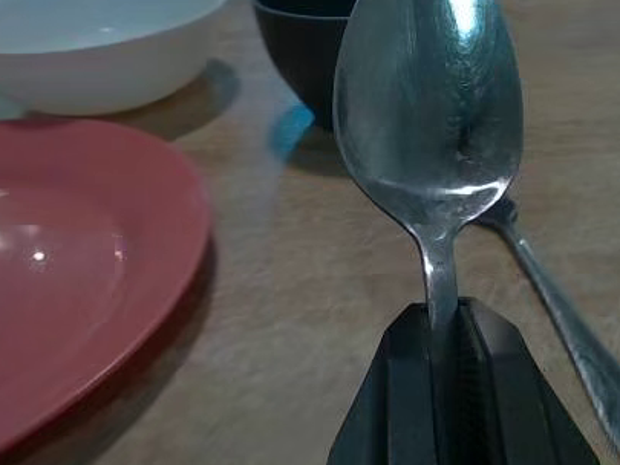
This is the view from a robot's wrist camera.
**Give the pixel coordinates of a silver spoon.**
(430, 97)

